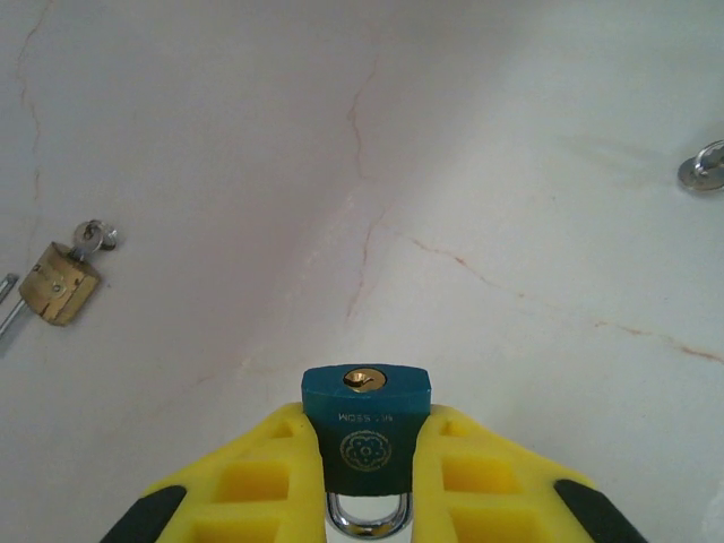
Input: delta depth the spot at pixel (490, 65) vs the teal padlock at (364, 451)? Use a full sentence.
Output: The distance from the camera to the spot at pixel (490, 65) minus the distance to the teal padlock at (364, 451) comes out to 3.5 in.
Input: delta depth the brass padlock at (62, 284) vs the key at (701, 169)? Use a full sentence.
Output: The distance from the camera to the brass padlock at (62, 284) minus the distance to the key at (701, 169) comes out to 1.7 in.
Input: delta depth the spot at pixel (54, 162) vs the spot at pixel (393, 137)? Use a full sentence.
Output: The distance from the camera to the spot at pixel (54, 162) minus the distance to the spot at pixel (393, 137) comes out to 1.9 in.
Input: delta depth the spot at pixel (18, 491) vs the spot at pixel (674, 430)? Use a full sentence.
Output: The distance from the camera to the spot at pixel (18, 491) minus the distance to the spot at pixel (674, 430) comes out to 2.1 in.
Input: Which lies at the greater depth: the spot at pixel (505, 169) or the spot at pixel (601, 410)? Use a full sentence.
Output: Comparing how far the spot at pixel (505, 169) and the spot at pixel (601, 410) are from the camera, the farther is the spot at pixel (505, 169).
